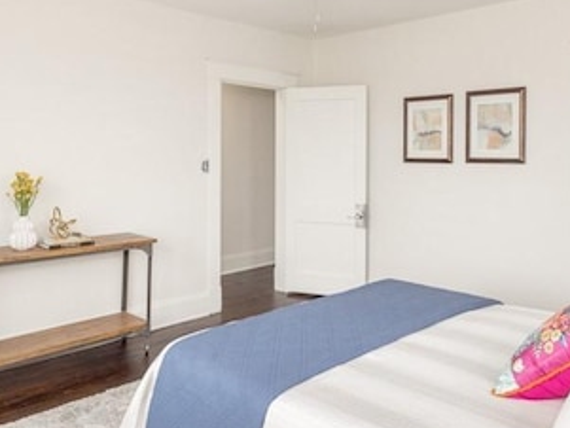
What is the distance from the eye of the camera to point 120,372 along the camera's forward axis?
3588 mm

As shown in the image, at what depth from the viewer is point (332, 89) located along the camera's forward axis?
4932 millimetres

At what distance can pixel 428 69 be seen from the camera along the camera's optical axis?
447 centimetres

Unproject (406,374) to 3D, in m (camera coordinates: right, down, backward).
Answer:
(0.40, 0.51, -1.80)

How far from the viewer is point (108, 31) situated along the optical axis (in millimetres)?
3935

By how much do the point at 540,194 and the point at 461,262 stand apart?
87 centimetres

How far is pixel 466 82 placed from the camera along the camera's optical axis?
4.24 meters

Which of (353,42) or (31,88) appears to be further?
(353,42)

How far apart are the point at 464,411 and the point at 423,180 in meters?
3.25

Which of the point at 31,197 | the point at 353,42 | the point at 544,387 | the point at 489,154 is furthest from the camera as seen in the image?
the point at 353,42

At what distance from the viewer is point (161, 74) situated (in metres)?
4.26

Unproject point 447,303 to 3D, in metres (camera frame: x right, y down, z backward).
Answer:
(0.79, 0.42, -2.60)

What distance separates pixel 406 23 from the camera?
4569 millimetres

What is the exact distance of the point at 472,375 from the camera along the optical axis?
5.83 feet

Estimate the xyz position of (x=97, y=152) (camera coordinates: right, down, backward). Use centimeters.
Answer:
(-135, -47, -399)

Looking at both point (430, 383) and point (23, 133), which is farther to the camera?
point (23, 133)

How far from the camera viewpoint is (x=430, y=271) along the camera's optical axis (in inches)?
182

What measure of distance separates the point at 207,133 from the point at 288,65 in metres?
1.18

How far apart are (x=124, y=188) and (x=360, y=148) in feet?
6.78

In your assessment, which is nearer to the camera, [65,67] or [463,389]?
[463,389]

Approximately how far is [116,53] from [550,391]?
3.58 metres

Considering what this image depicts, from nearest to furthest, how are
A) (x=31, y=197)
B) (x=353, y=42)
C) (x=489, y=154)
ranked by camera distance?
1. (x=31, y=197)
2. (x=489, y=154)
3. (x=353, y=42)

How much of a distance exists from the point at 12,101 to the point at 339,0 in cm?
241
